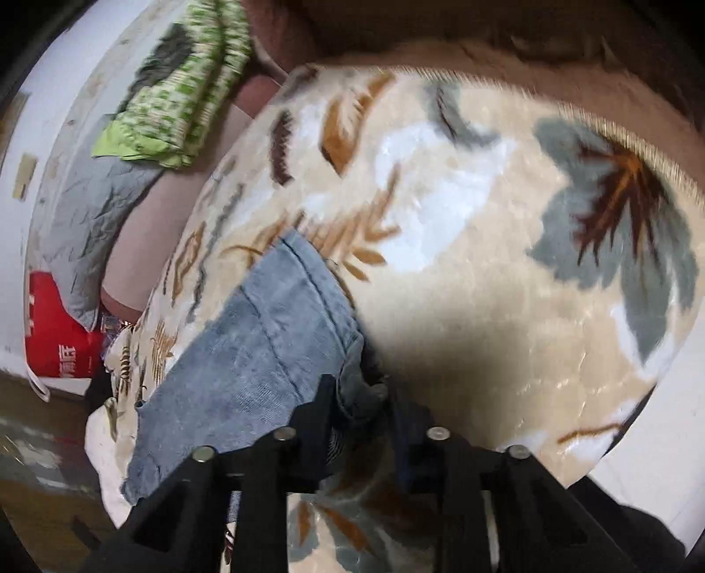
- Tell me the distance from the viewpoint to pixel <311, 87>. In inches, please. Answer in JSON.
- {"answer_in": 13.6}
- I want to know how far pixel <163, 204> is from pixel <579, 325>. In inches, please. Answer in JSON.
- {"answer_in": 29.6}
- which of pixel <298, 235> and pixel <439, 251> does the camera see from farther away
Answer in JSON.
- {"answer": "pixel <298, 235>"}
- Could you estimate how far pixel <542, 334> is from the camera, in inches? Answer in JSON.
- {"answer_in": 3.9}
